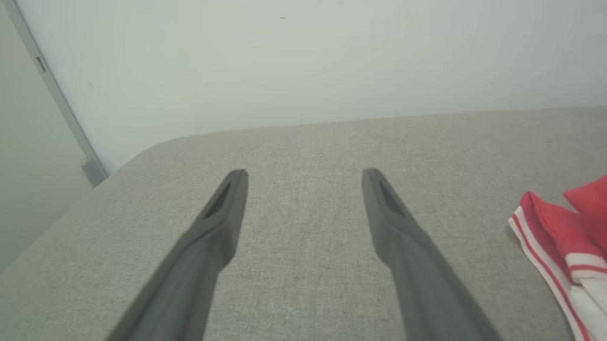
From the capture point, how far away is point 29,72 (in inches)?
27.00

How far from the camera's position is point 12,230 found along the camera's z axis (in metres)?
0.66

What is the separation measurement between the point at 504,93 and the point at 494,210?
48.8cm

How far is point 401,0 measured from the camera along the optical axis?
1.762 feet

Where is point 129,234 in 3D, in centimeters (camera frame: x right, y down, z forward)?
(-18.9, 7.0, 32.2)

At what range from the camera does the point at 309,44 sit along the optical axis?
60.9cm

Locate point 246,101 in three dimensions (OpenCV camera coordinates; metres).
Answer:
(-0.138, -0.170, 0.704)

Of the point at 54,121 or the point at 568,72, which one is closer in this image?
the point at 568,72

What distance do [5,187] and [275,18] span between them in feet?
2.34

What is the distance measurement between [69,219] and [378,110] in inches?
23.55

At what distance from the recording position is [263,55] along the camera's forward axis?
63.7cm

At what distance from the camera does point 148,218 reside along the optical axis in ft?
1.11

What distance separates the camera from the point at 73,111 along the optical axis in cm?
79.8

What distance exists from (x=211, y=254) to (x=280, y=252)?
0.19 metres

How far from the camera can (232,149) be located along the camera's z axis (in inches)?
18.02

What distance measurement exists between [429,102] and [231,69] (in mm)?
464

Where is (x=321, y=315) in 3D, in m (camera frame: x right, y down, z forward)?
(0.013, 0.105, 0.211)

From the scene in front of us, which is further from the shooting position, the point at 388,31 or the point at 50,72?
the point at 50,72

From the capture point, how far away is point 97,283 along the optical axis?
0.27 m

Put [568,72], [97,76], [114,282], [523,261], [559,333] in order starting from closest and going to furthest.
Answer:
1. [559,333]
2. [523,261]
3. [114,282]
4. [568,72]
5. [97,76]

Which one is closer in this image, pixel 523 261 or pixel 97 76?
pixel 523 261

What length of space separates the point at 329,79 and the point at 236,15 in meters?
0.24

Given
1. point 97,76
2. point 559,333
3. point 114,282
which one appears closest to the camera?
point 559,333
